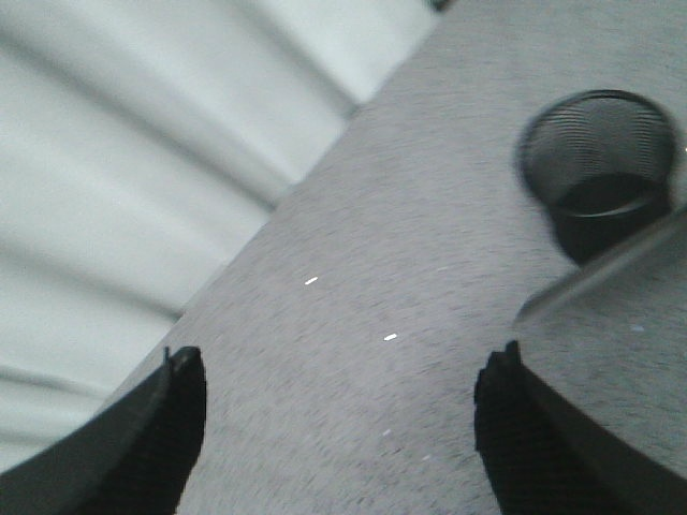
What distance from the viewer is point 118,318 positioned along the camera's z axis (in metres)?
0.517

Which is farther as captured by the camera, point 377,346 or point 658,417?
point 377,346

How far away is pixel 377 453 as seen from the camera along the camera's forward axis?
1.309 ft

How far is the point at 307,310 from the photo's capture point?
48.7cm

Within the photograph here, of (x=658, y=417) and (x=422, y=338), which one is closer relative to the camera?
(x=658, y=417)

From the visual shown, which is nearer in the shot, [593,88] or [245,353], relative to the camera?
[593,88]

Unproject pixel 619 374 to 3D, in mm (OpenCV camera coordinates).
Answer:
(178, 90, 345)

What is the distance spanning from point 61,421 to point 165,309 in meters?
0.150

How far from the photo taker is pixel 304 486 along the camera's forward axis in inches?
16.32

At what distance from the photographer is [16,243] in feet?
1.470

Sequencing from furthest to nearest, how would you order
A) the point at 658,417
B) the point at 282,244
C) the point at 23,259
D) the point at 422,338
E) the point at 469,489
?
1. the point at 282,244
2. the point at 23,259
3. the point at 422,338
4. the point at 469,489
5. the point at 658,417

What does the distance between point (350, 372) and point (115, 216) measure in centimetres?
24.3

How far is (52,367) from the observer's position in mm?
500

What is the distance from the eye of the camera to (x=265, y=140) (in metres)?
0.507

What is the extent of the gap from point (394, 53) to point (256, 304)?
291 millimetres

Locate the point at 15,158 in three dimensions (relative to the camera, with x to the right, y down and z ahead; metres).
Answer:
(-0.239, -0.057, 0.388)

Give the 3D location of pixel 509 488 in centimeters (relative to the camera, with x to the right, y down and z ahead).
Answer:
(3.0, 4.6, 9.7)

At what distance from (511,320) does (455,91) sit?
238mm

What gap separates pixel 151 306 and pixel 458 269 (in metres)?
0.318

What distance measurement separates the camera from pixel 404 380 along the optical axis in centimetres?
41.3

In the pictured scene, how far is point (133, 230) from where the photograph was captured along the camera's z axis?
1.573ft

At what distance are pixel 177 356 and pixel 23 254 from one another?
422 millimetres

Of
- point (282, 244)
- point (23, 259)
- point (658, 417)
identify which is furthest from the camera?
point (282, 244)
